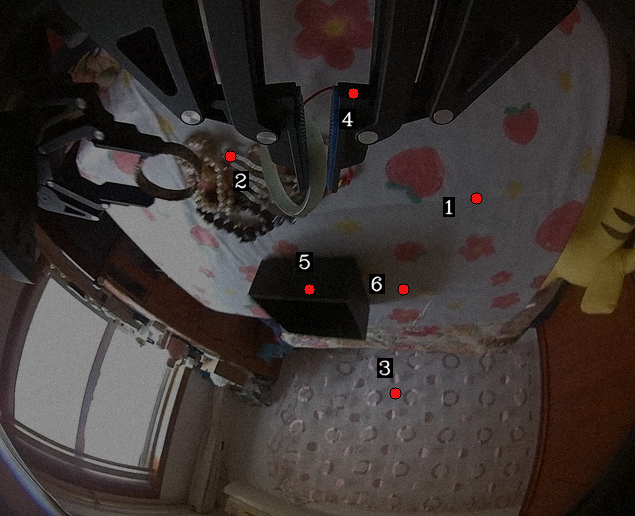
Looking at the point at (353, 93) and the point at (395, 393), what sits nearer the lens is the point at (353, 93).
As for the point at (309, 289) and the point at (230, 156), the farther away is the point at (309, 289).
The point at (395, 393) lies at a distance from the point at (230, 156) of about 2079 millimeters.
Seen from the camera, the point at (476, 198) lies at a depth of 177 millimeters.
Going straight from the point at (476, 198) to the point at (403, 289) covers 165 millimeters.
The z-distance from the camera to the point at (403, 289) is 307 millimeters.
